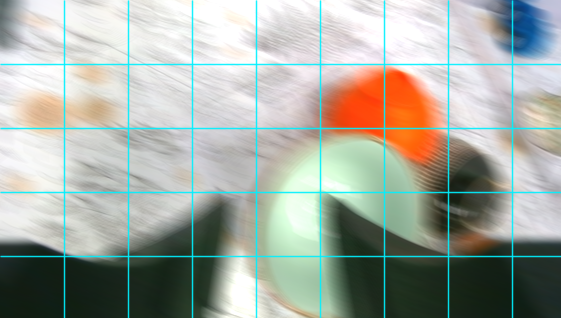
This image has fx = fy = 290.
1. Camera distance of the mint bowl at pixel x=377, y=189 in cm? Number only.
19.9
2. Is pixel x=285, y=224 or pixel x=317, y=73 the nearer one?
pixel x=285, y=224
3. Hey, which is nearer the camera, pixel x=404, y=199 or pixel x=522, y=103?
pixel x=404, y=199
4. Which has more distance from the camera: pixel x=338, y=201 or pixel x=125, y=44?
pixel x=125, y=44
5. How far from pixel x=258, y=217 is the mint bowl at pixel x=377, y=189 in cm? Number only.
8.9
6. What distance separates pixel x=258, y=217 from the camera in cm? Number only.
16.3
